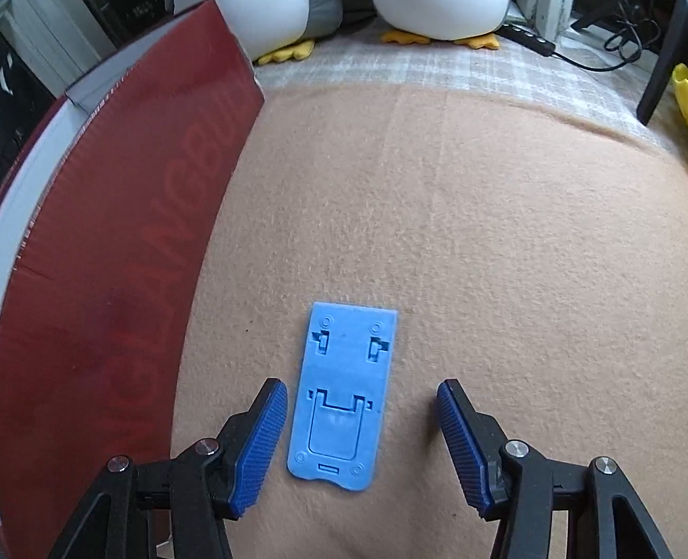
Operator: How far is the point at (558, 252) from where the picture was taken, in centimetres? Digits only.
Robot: 13.4
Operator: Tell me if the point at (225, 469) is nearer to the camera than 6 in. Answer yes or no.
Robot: yes
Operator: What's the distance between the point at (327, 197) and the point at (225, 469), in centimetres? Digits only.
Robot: 14.2
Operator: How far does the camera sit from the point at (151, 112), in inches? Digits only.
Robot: 4.6
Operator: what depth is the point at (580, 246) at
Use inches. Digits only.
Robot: 5.2
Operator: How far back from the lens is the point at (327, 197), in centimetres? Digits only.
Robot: 17.2
